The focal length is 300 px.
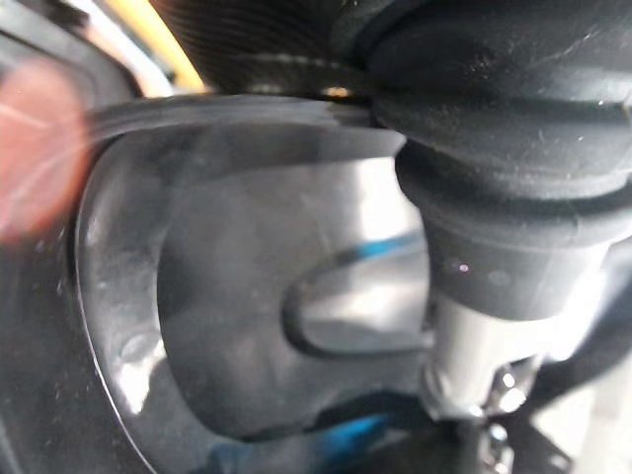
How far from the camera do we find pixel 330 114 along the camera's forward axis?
7.2cm

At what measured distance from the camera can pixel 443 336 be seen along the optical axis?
0.311 ft

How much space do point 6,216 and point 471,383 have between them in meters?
0.150

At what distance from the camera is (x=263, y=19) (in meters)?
0.108

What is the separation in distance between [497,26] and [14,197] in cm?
12.9

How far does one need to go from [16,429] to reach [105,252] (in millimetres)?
59

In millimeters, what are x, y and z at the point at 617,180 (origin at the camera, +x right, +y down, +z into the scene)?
(55, -12, 56)

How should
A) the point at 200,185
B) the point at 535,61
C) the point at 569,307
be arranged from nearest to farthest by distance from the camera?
the point at 535,61, the point at 569,307, the point at 200,185

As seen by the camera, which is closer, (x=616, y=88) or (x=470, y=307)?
(x=616, y=88)

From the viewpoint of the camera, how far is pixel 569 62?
0.046m

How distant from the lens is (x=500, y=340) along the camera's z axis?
0.262 ft

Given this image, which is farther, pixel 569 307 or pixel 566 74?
pixel 569 307

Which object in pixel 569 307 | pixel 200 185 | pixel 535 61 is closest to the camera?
pixel 535 61

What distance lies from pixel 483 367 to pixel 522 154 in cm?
7.2

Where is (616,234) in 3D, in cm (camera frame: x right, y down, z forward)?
(5.6, -0.2, 5.7)

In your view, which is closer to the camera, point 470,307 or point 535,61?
point 535,61

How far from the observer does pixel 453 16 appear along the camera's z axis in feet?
0.178

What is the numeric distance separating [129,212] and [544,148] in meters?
0.114

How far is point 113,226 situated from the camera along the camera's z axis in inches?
4.07

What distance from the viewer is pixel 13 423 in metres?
0.076

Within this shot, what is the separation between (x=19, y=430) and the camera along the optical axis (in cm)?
7.6

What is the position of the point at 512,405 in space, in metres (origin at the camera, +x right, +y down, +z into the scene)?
(0.077, 0.066, 0.123)

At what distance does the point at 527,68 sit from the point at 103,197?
115mm
